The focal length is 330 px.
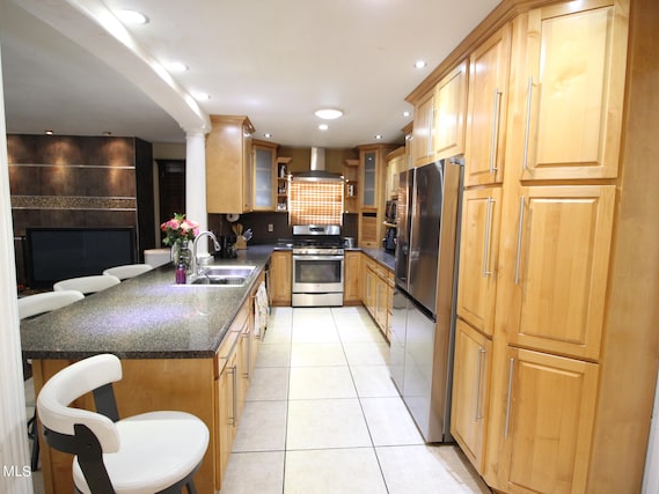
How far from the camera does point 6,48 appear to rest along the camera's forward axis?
2.06 m

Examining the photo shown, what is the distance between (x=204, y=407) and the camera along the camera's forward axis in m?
1.41

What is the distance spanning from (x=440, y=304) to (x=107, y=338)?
1718 millimetres

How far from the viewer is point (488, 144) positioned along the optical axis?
165 centimetres

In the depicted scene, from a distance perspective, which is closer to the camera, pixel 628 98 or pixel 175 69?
pixel 628 98

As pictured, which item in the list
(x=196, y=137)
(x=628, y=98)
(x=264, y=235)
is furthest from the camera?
(x=264, y=235)

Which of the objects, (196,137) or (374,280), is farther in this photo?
(374,280)

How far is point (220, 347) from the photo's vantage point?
4.95 ft

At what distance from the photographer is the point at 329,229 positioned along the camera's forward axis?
5.20m

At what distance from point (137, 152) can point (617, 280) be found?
538 centimetres

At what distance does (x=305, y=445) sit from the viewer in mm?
2012

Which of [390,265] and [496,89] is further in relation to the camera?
[390,265]

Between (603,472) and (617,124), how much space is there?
146 centimetres

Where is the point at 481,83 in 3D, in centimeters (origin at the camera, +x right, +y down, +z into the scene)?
(79, -85, 173)

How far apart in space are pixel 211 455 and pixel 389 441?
1157 millimetres

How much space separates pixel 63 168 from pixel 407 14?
204 inches

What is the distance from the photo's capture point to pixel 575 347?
1431 mm

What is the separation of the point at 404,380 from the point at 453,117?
187cm

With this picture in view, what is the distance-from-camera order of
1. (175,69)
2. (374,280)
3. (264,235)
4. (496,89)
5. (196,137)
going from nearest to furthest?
(496,89) → (175,69) → (196,137) → (374,280) → (264,235)

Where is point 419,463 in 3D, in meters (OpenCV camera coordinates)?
(0.52, 1.26, 1.91)

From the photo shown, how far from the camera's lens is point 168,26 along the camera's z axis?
5.73ft

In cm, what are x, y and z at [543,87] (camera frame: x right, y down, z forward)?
(91, -68, 142)

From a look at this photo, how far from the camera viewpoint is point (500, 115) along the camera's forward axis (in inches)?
61.6
